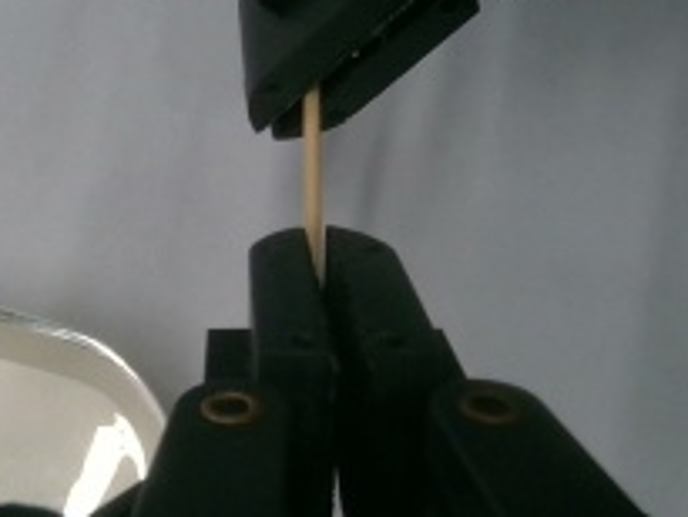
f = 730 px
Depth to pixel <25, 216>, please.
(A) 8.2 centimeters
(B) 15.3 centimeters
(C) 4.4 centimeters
(B)
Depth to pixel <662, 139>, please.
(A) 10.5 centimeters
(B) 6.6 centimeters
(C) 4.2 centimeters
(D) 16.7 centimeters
(D)
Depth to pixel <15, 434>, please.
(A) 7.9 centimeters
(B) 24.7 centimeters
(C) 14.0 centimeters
(C)
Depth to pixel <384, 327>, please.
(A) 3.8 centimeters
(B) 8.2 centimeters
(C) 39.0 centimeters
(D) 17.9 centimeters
(B)
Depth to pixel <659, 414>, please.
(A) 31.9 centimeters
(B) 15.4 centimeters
(B)
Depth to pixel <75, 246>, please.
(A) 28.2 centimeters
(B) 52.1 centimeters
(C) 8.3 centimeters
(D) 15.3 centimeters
(D)
